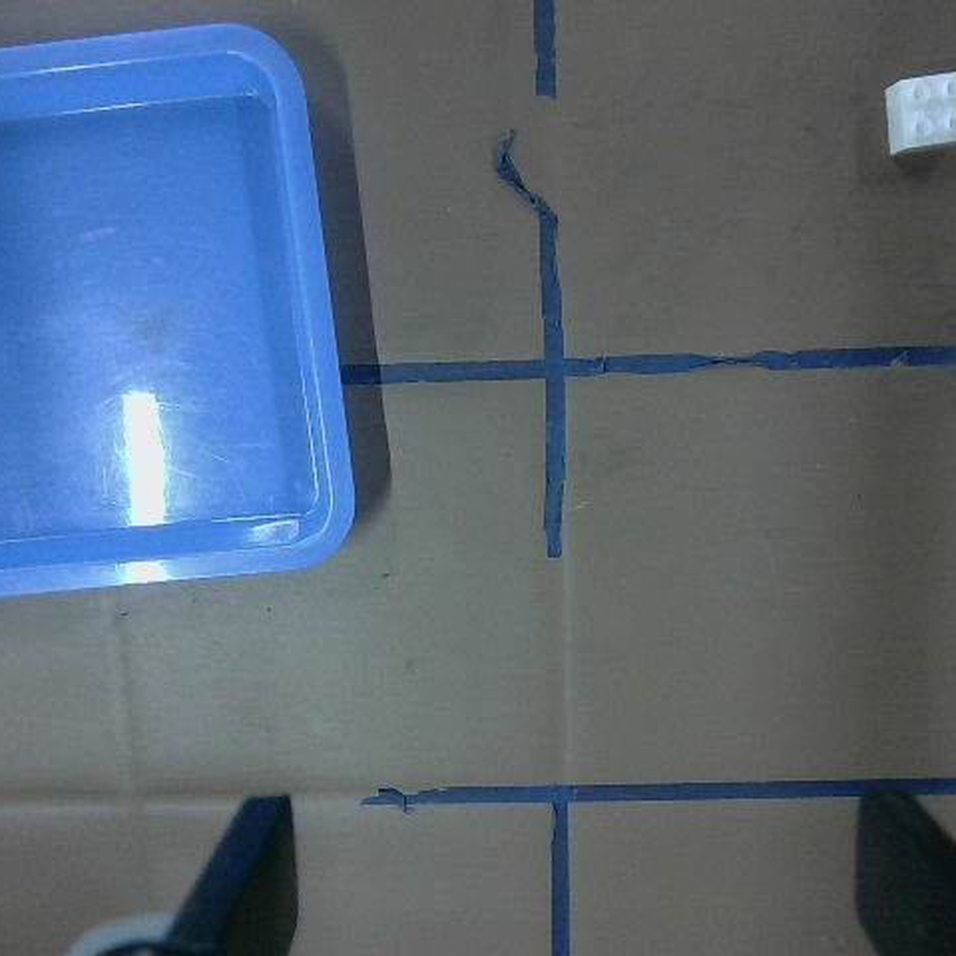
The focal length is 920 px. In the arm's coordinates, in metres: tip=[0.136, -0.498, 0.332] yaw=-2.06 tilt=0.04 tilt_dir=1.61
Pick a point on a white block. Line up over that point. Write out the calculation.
White block: at (929, 114)
Going straight down, the gripper lands at: (547, 516)
Gap right in the image ≈ 0.183 m
Gap up in the image ≈ 0.195 m
Image right, in the arm's axes = (cos(yaw), sin(yaw)) = (cos(-2.06), sin(-2.06)) = (-0.470, -0.883)
Image up, in the arm's axes = (-sin(yaw), cos(yaw)) = (0.883, -0.470)
Move = gap right × image right + gap up × image up = 0.183 × (-0.470, -0.883) + 0.195 × (0.883, -0.470) = (0.086, -0.253) m
New position = tip + move = (0.136, -0.498) + (0.086, -0.253) = (0.222, -0.751) m
Distance to move = √(0.086² + (-0.253)²) = 0.267 m
Lined up before moving (within 0.02 m)? 0.267 ≥ 0.02, so no
